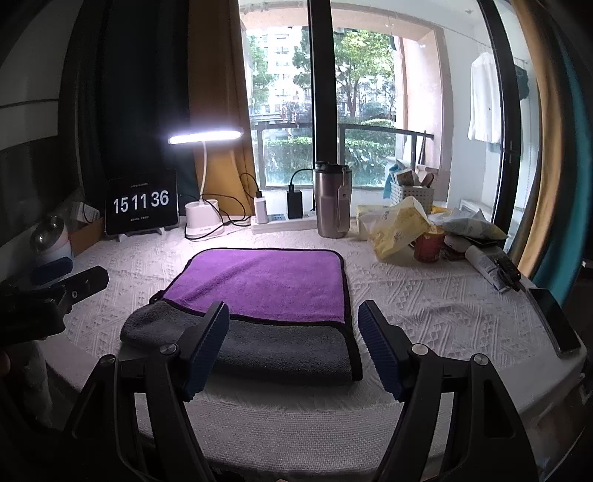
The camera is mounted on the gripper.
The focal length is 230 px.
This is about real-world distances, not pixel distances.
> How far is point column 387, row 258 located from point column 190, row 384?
It's about 41.3cm.
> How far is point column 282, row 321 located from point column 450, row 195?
It's about 240.7cm.
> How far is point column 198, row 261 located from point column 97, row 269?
It's about 29.5cm.
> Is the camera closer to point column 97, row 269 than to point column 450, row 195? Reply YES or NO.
YES.
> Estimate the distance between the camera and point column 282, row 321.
I'd estimate 27.1cm.
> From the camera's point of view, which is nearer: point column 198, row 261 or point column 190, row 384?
Point column 190, row 384, it seems.
